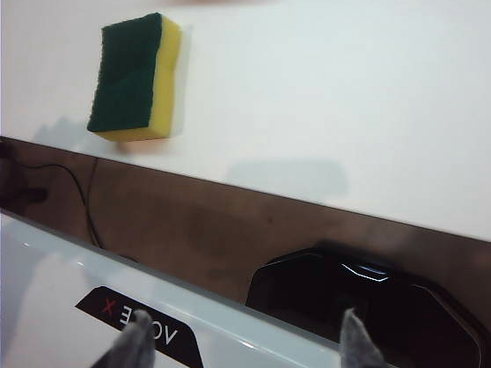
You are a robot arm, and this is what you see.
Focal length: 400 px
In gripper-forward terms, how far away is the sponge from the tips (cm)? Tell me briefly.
Roughly 25.2 centimeters.
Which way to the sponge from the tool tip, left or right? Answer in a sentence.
For the sponge, it's left.
